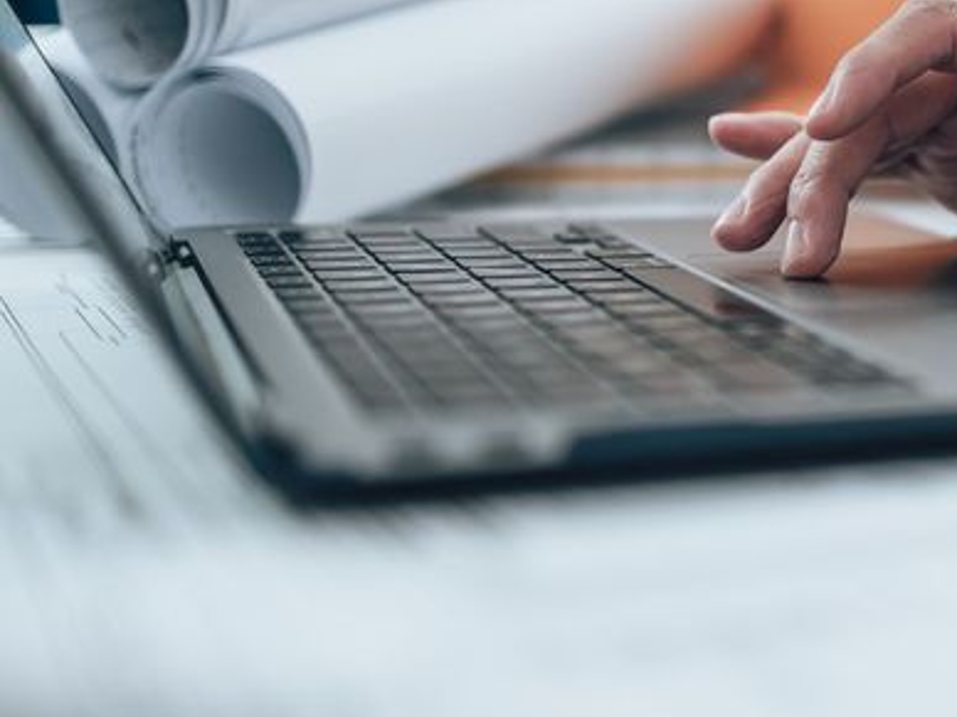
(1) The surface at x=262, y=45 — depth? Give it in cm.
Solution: 120.3 cm.
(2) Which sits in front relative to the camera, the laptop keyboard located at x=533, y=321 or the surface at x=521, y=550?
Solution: Should be the surface at x=521, y=550.
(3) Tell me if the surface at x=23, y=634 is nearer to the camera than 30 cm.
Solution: no
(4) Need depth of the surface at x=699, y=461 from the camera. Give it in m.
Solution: 0.820 m, roughly.
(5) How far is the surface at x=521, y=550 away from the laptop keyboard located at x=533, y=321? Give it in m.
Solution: 0.151 m
